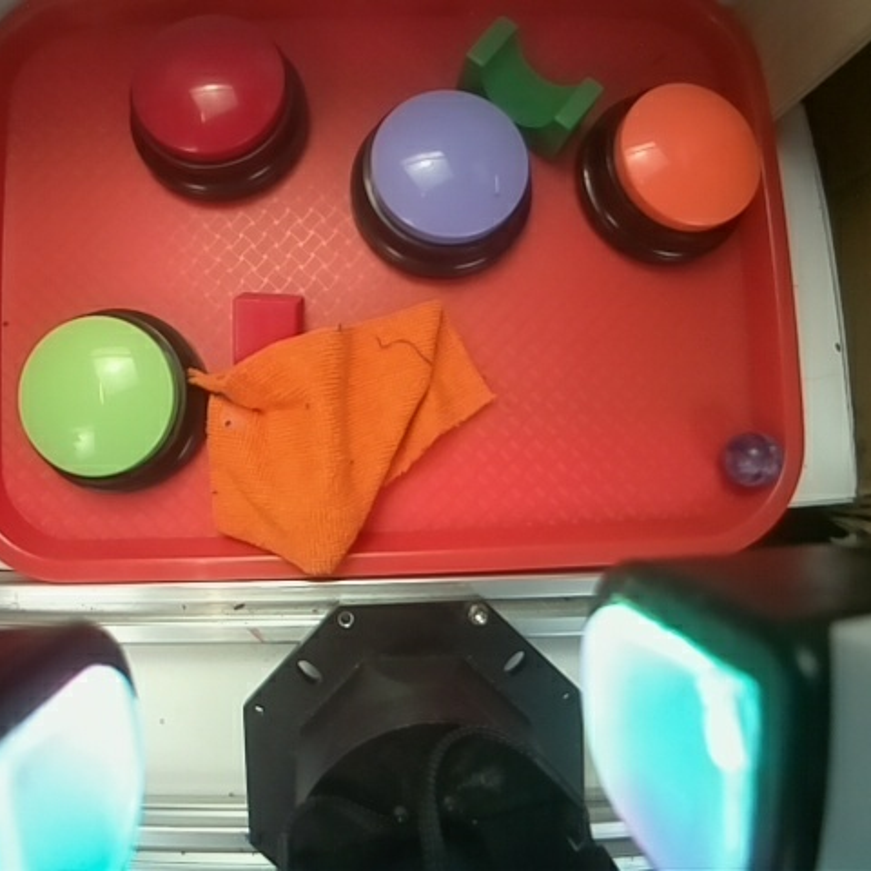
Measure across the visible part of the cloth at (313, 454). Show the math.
Actual span ~ 14.6 cm
Opposite edges: (212, 491), (492, 392)
Apparent span = sqrt((492 - 212)**2 + (491 - 392)**2) = 297 px
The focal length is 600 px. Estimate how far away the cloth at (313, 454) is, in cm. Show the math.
Depth = focal length * actual span / apparent span = 600 * 14.6 / 297 = 29.5 cm
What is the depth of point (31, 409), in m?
0.269
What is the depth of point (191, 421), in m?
0.294
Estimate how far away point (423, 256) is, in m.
0.290
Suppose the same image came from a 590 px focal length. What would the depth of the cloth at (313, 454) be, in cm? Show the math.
Depth = focal length * actual span / apparent span = 590 * 14.6 / 297 = 29.0 cm
